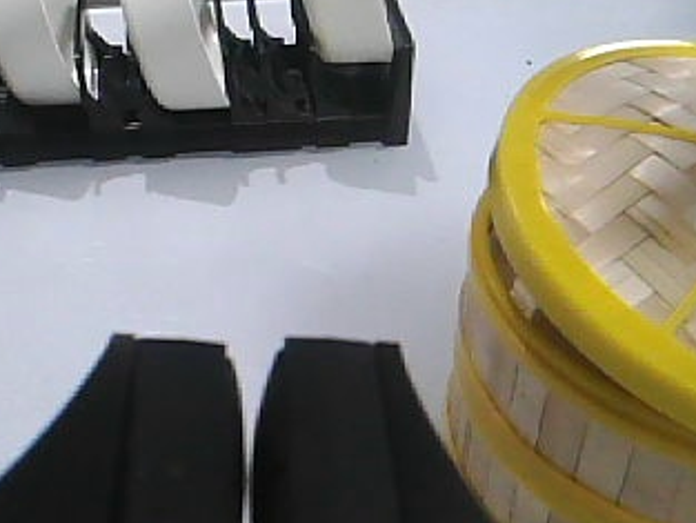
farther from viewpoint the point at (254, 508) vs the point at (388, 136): The point at (388, 136).
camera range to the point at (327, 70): 74 cm.
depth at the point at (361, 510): 9 cm.
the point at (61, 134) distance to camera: 70 cm.
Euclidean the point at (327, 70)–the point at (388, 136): 6 cm.
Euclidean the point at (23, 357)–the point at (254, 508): 52 cm.
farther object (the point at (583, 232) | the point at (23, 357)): The point at (23, 357).
